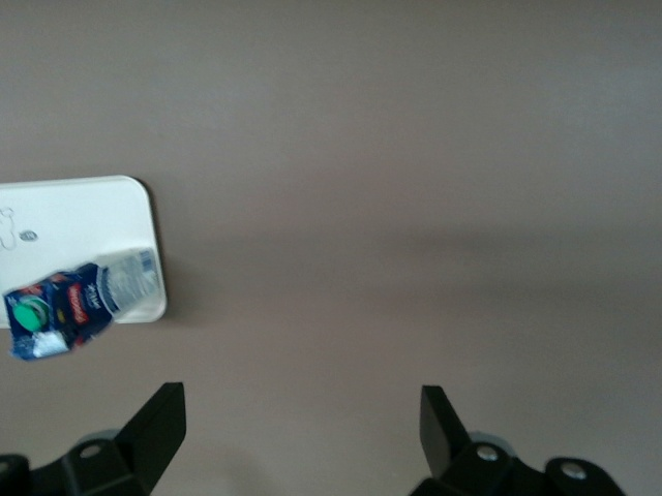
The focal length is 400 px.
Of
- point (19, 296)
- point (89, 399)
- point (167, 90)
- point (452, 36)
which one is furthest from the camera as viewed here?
point (89, 399)

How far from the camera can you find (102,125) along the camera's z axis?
22.08 inches

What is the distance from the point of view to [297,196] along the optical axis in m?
0.568

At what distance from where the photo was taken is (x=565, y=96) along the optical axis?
515 mm

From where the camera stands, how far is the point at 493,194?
1.804ft

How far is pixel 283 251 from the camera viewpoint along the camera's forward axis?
0.587 meters

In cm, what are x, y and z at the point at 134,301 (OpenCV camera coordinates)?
(-27.4, 7.1, 55.0)

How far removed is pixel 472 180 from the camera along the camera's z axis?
0.547 metres

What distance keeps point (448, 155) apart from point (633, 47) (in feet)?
0.845

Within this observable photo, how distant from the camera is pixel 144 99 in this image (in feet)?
1.803

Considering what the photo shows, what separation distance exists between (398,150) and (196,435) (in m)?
0.567

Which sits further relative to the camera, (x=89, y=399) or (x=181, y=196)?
(x=89, y=399)

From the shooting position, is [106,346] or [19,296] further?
[106,346]

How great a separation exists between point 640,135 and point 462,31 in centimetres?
27.2

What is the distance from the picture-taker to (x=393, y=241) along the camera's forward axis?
0.574m

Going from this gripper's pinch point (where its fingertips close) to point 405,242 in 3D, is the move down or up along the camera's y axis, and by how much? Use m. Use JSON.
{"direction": "up", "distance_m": 0.070}

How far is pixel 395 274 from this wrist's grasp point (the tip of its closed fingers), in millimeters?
433

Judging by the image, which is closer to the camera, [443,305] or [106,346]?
[443,305]

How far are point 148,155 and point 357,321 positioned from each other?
1.273ft

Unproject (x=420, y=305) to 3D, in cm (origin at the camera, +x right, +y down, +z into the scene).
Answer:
(12.9, 8.3, 59.3)

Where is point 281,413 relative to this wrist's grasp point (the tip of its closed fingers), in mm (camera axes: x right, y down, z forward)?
(-74, 209, 487)

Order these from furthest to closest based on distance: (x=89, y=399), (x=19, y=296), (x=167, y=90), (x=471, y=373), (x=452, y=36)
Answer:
(x=89, y=399) > (x=471, y=373) > (x=167, y=90) > (x=452, y=36) > (x=19, y=296)

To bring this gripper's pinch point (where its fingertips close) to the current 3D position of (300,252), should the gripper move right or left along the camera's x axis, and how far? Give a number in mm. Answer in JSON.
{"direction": "left", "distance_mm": 38}

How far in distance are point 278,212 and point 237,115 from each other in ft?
0.472

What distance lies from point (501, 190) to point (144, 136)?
0.503 metres

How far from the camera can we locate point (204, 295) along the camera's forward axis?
0.611m

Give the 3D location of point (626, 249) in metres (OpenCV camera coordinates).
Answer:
(0.410, 0.000, 0.555)
